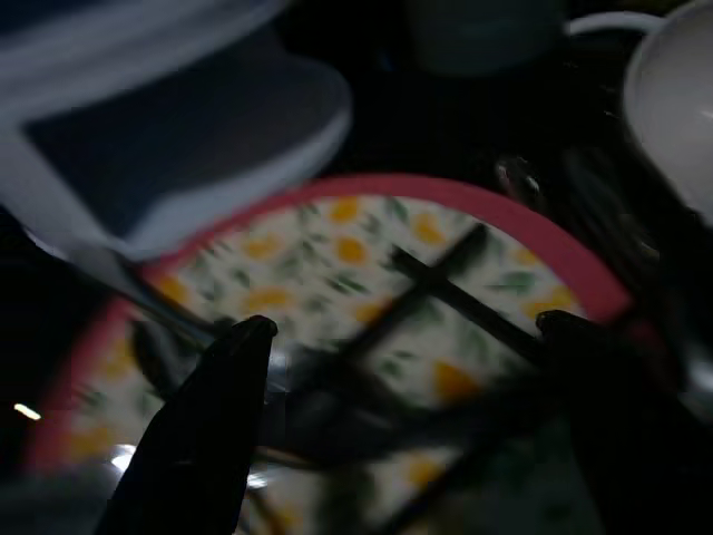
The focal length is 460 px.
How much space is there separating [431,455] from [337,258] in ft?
0.328

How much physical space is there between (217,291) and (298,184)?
7.6 centimetres

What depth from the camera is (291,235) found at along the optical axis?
222mm

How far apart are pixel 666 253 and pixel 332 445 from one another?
13.5 cm

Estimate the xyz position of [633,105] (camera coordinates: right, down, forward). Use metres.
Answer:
(0.116, -0.067, 0.192)

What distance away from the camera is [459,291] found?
175mm

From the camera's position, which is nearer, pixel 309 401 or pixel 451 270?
pixel 309 401

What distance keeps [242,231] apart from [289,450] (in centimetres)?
12.1

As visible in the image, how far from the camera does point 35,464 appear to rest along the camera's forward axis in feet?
0.519

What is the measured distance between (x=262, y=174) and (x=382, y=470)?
177 millimetres

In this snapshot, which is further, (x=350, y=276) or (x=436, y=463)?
(x=350, y=276)

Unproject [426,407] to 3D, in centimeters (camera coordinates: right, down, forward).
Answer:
(2.1, 4.7, 14.7)

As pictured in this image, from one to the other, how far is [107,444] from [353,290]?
0.351 feet

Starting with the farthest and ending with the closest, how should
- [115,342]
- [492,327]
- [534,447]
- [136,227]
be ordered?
[136,227]
[115,342]
[492,327]
[534,447]

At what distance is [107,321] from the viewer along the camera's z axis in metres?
0.202

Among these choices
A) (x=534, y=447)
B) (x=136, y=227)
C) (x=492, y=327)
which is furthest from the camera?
(x=136, y=227)

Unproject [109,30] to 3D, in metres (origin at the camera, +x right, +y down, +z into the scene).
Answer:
(-0.091, -0.084, 0.162)

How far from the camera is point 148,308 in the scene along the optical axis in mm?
198

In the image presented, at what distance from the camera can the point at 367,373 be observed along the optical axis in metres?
0.160

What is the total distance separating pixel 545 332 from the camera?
0.102 metres

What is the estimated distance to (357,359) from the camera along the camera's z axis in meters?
0.166

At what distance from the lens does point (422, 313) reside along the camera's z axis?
17.6 centimetres

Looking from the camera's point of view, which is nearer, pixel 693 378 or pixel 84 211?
pixel 693 378
